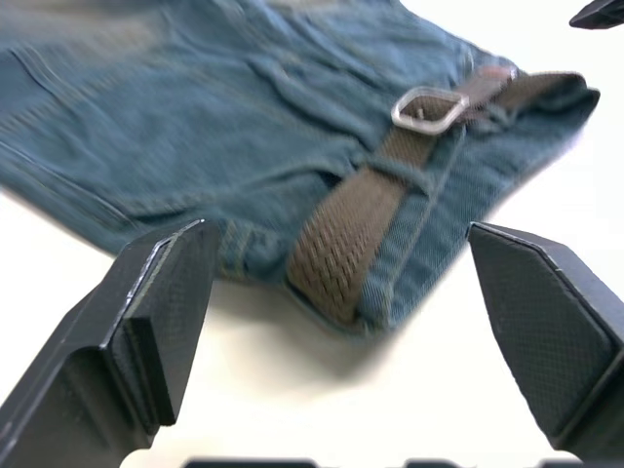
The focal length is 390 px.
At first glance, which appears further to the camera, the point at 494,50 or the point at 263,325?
the point at 494,50

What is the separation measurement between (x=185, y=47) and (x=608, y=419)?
14.58 inches

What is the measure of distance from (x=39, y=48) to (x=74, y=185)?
17.5cm

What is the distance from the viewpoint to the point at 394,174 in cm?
23.6

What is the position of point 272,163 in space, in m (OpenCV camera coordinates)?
(-0.024, -0.045, 0.247)

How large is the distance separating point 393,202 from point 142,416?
0.179 m

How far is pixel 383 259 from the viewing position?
19.3 centimetres

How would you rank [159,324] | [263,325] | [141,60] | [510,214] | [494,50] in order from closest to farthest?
[159,324] → [263,325] → [510,214] → [141,60] → [494,50]

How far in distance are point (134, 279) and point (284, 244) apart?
122 mm

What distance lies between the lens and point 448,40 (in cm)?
43.8

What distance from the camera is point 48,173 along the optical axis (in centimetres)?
21.9

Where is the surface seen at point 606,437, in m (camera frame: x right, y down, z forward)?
(0.046, 0.032, 0.058)

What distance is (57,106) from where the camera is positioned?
10.30 inches

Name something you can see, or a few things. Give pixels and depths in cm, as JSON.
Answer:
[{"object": "belt", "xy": [341, 244], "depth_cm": 17.8}]

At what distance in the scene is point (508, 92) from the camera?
329 millimetres

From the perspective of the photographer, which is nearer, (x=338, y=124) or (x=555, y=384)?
(x=555, y=384)

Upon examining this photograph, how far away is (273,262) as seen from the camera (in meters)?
0.178

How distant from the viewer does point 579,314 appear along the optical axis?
6.2 cm
